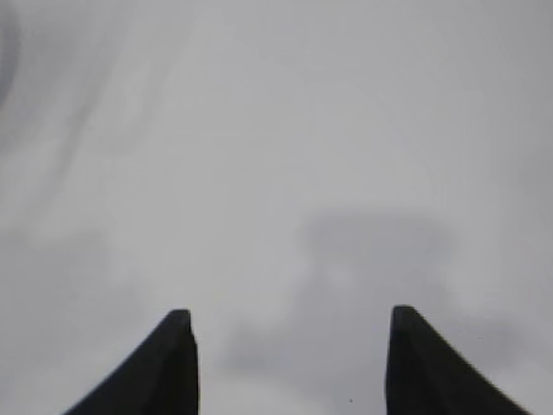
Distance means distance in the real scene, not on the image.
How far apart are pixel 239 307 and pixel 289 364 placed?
50 millimetres

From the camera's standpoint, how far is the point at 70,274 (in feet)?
1.323

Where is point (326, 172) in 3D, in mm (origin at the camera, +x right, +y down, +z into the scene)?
(39, -27, 468)

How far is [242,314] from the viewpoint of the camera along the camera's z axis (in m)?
0.391

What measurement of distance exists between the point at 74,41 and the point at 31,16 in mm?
53

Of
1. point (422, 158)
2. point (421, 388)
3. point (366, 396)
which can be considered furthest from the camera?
point (422, 158)

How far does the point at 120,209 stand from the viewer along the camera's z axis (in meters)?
0.437

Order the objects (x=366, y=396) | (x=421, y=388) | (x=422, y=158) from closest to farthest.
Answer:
(x=421, y=388) → (x=366, y=396) → (x=422, y=158)

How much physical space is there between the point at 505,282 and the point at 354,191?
12.5cm

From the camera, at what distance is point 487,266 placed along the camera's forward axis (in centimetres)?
42.3

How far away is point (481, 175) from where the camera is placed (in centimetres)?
47.4

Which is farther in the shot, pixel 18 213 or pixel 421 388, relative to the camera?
pixel 18 213

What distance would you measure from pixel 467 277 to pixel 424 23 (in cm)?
28.3

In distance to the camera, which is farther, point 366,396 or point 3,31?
point 3,31

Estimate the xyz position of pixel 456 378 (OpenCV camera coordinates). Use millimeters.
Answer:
(26, 25, 89)

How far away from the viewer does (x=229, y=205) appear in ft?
1.458

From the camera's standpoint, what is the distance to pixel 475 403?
82 mm

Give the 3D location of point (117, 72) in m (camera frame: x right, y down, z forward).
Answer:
(-0.133, -0.113, 0.523)

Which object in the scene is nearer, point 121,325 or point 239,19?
point 121,325

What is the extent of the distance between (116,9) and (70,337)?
0.328 metres

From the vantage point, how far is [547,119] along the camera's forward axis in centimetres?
51.7

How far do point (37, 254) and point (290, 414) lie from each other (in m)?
0.197

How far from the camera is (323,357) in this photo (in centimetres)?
37.6
